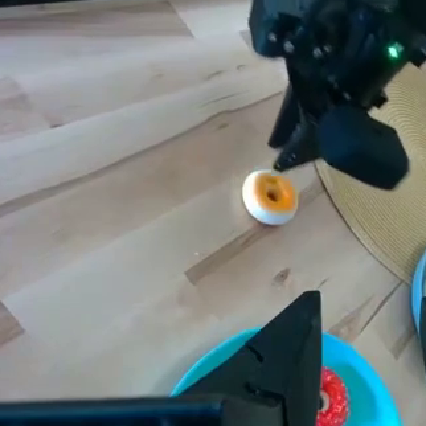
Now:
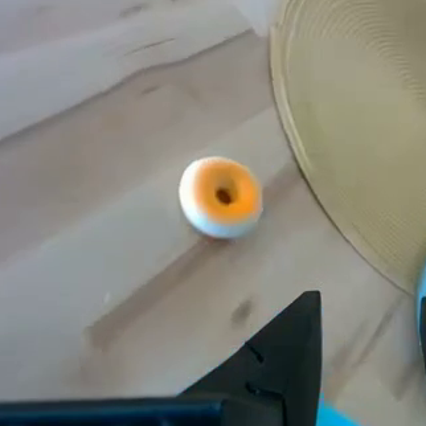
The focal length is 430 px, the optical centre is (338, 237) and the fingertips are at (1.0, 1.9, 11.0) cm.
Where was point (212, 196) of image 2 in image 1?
[265, 195]
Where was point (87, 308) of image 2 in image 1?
[184, 259]
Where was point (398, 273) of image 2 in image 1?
[396, 265]
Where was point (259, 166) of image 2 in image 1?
[296, 179]
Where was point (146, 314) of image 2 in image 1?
[220, 267]
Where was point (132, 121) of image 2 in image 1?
[212, 145]
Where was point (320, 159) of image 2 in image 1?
[338, 179]
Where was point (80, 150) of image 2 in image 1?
[180, 161]
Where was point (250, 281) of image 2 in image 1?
[287, 257]
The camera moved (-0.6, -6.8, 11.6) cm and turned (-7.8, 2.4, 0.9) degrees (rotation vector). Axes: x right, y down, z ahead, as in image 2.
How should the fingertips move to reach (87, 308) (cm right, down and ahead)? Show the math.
Same point in image 1: (184, 259)
Lens distortion: small
Without the rotation = (184, 259) rotated by (7.8, -2.4, -0.9) degrees = (163, 203)
Disparity in y = 203 - 308 = -105 px
Pixels from centre = 203 - 237 = -34 px
Depth = (focal length × move down - pixels from centre × move ahead) / disparity = (430 × (-6.8) - (-34) × 11.6) / (-105) = (-2924 - (-394.4)) / (-105) = -2529.6 / (-105) = 24.1 cm
Right of the camera ≈ -14.2 cm
Down from the camera ≈ 4.1 cm
Offset = (right, down, depth) - fingertips = (-14.2, 4.1, 24.1) - (1.0, 1.9, 11.0) = (-15.2, 2.2, 13.1) cm
Between the fingers? no
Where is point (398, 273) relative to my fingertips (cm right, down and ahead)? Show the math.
Same point in image 1: (396, 265)
Lens distortion: small
Without the rotation = (396, 265) rotated by (7.8, -2.4, -0.9) degrees = (378, 206)
Disparity in y = 206 - 273 = -67 px
Pixels from centre = 206 - 237 = -31 px
Depth = (focal length × move down - pixels from centre × move ahead) / disparity = (430 × (-6.8) - (-31) × 11.6) / (-67) = (-2924 - (-359.6)) / (-67) = -2564.4 / (-67) = 38.3 cm
Right of the camera = (x - centre x) × depth / focal length = (398 - 338) × 38.3 / 430 = 5.3 cm
Down from the camera = (y - centre y) × depth / focal length = (273 - 237) × 38.3 / 430 = 3.2 cm
Offset = (right, down, depth) - fingertips = (5.3, 3.2, 38.3) - (1.0, 1.9, 11.0) = (4.3, 1.3, 27.3) cm
Between the fingers? no
